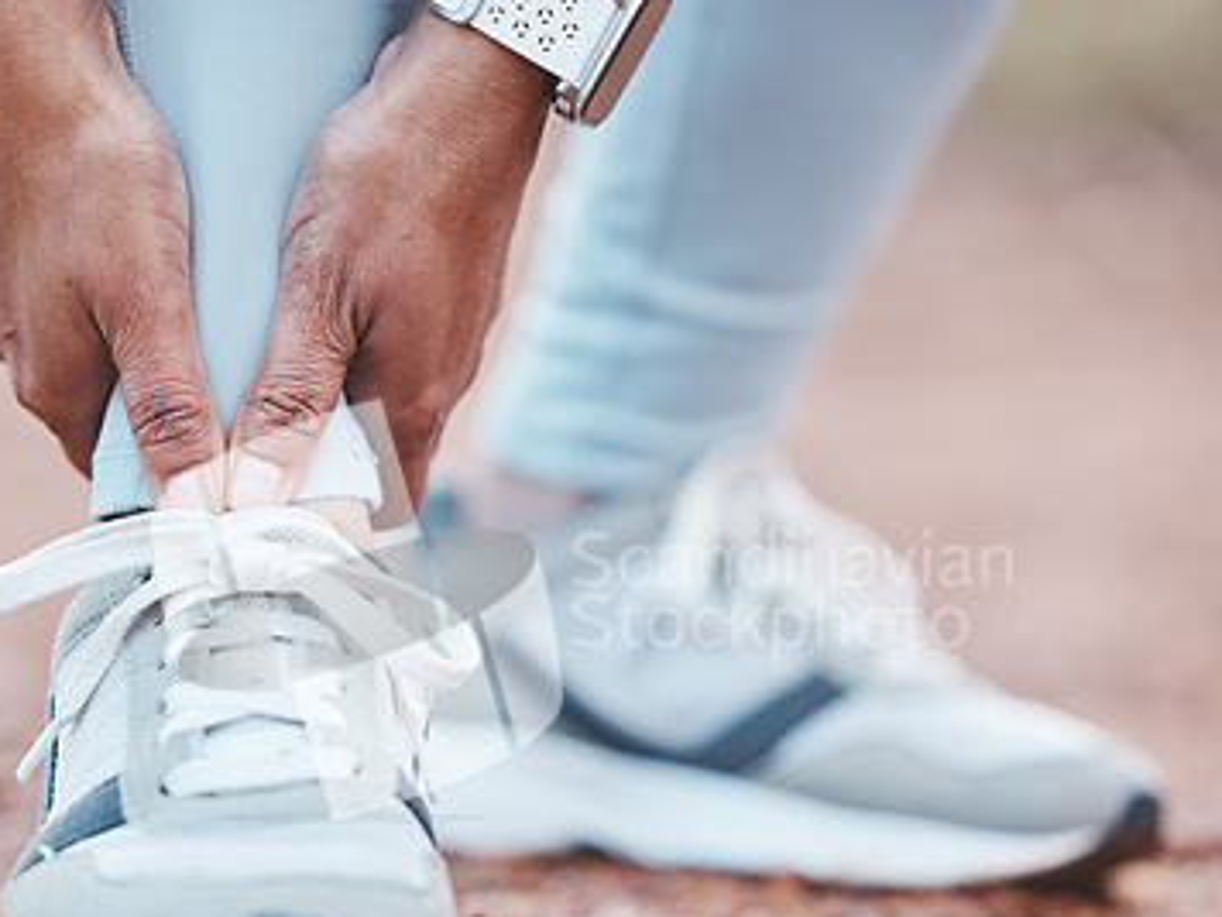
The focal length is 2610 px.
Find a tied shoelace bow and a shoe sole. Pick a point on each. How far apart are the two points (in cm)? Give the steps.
Tied shoelace bow: at (207, 592), depth ≈ 54.5 cm
Shoe sole: at (760, 825), depth ≈ 77.4 cm
Gap across the image ≈ 15.2 cm
Depth gap = 77.4 − 54.5 = 22.9 cm
Straight-line distance = √(gap across the image² + depth gap²) = √(15.2² + 22.9²) = 27.5 cm
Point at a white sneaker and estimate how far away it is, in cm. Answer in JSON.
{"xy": [784, 712], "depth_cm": 77.8}
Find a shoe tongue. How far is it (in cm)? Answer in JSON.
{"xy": [262, 661], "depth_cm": 53.9}
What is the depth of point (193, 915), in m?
0.50
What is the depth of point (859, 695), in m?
0.78
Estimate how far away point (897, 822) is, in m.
0.77
